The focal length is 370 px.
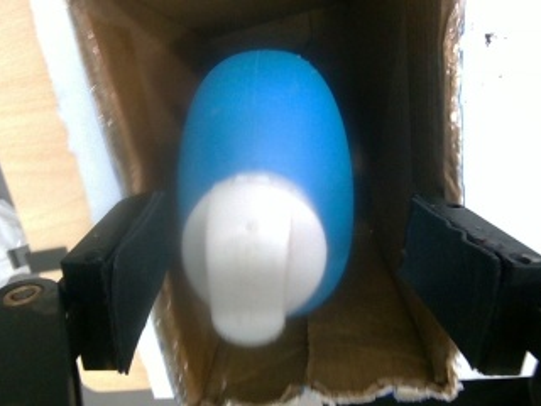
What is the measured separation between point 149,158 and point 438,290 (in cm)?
9.3

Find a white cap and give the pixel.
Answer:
[254, 249]

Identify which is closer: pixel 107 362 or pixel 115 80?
pixel 107 362

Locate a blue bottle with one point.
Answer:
(267, 170)

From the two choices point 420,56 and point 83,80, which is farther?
point 83,80

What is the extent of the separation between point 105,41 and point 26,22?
0.748 feet

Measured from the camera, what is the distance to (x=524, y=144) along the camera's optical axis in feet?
0.827

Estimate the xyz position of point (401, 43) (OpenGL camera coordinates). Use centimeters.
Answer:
(4.4, 5.4, -12.7)

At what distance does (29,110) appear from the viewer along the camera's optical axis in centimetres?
28.1

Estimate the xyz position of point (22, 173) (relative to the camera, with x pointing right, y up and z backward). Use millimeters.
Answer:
(-212, 25, -298)

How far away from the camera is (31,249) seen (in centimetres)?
32.0

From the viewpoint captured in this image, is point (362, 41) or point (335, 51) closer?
point (362, 41)

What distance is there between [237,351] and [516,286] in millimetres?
111

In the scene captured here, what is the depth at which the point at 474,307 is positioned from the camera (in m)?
0.075

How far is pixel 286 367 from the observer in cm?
13.9

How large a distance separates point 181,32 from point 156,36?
3.8cm

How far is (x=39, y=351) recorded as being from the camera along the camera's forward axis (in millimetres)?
51

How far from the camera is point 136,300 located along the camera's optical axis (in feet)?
0.249

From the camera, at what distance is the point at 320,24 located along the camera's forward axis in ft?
0.782
